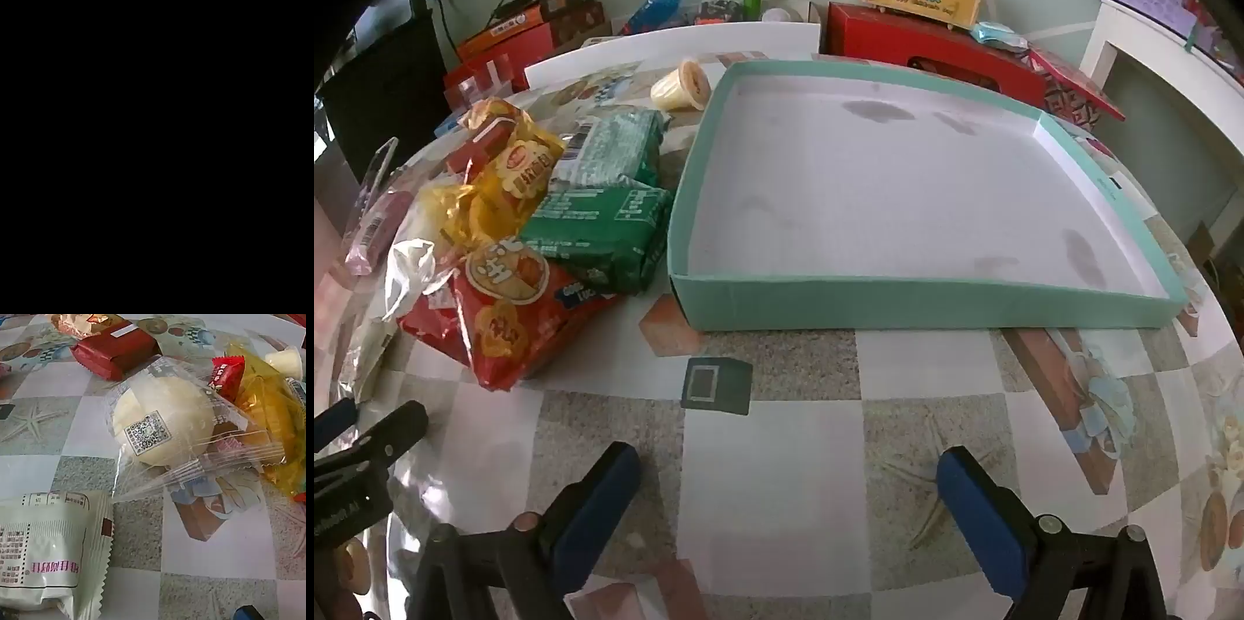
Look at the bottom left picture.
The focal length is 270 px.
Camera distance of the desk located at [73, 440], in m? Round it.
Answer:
0.16 meters.
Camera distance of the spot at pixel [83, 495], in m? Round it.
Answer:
0.12 meters.
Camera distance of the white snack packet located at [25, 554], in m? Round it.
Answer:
0.09 meters.
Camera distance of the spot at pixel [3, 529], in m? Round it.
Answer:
0.10 meters.
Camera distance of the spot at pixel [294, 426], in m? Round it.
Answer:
0.14 meters.
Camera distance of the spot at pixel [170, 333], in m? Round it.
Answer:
0.31 meters.
